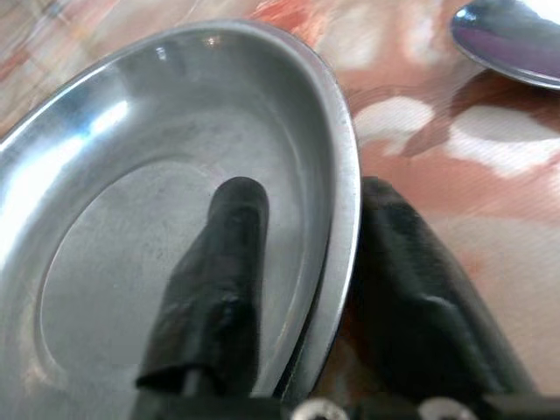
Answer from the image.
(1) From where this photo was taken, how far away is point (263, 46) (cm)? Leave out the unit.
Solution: 12.8
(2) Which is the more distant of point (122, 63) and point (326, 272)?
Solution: point (122, 63)
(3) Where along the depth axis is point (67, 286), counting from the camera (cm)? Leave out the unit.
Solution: 14.3
